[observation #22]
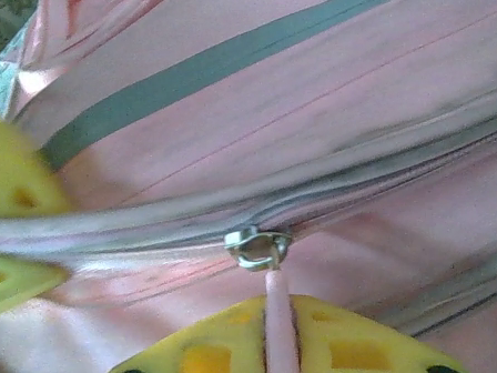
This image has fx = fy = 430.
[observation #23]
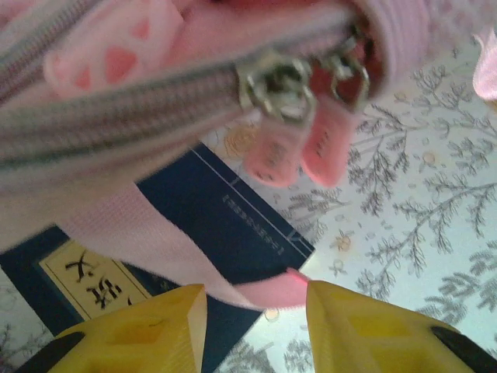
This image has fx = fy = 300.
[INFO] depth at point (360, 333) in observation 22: 0.074 m
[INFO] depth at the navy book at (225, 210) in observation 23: 0.192 m
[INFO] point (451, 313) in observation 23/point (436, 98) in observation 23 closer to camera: point (451, 313) in observation 23
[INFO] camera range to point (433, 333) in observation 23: 0.061 m
